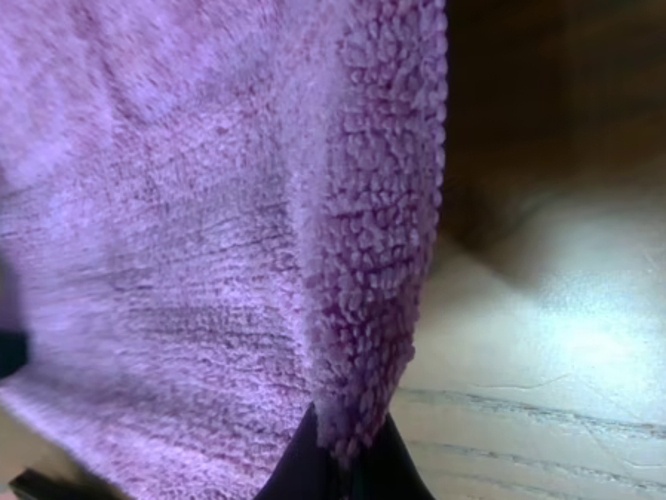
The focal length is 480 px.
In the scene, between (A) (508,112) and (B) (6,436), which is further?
(B) (6,436)

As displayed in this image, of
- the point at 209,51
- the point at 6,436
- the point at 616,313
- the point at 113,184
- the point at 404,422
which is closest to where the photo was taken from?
the point at 616,313

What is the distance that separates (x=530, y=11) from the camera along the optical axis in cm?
9.4

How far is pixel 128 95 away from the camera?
164 mm

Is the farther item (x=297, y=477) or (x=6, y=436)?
(x=6, y=436)

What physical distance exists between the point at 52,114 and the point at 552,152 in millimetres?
196

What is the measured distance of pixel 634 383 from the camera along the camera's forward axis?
11.2 cm

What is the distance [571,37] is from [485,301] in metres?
0.065

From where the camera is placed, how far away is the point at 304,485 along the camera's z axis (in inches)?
2.52

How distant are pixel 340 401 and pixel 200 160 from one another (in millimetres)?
102

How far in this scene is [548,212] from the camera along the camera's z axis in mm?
108

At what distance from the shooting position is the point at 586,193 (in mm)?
101

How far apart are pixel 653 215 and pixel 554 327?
0.117 ft

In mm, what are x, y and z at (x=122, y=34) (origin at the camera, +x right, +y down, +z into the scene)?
(-68, -70, 157)

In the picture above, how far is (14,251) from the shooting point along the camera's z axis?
264mm

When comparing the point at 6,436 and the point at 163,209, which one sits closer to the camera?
the point at 163,209

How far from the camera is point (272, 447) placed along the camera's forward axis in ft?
0.531

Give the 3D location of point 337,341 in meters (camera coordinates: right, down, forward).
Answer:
(0.001, 0.017, 0.088)

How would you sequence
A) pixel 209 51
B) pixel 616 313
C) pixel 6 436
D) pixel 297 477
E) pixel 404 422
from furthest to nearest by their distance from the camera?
1. pixel 6 436
2. pixel 404 422
3. pixel 209 51
4. pixel 616 313
5. pixel 297 477

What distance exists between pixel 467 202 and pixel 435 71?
0.120 feet

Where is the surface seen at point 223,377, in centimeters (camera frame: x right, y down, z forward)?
(-3.9, 4.6, 17.4)

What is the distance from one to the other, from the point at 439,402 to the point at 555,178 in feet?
0.260

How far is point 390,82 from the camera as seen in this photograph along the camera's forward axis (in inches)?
3.72
